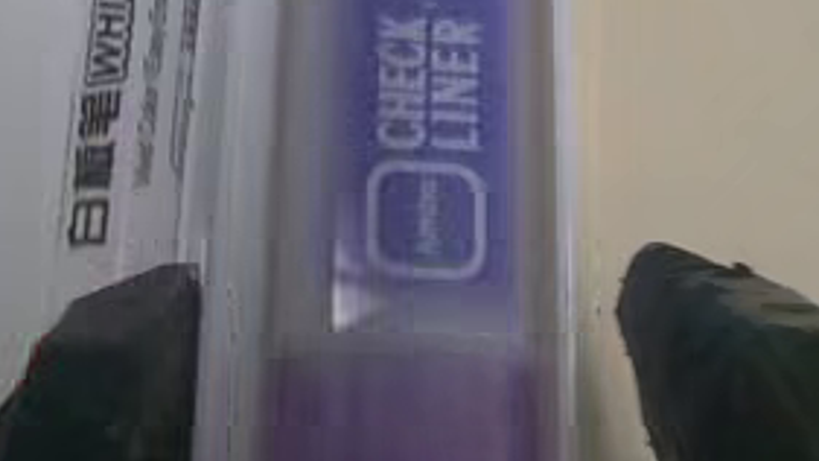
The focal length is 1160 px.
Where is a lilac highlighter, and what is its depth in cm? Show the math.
Location: (409, 272)
Opposite edges: (278, 221), (543, 221)
Size in the image = 543 - 278 = 265 px
Real size ≈ 2.5 cm
Distance from the camera = focal length · real size / size in the image = 1160 · 2.5 / 265 = 10.9 cm
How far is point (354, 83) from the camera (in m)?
0.111
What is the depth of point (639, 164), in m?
0.128
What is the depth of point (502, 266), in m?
0.106
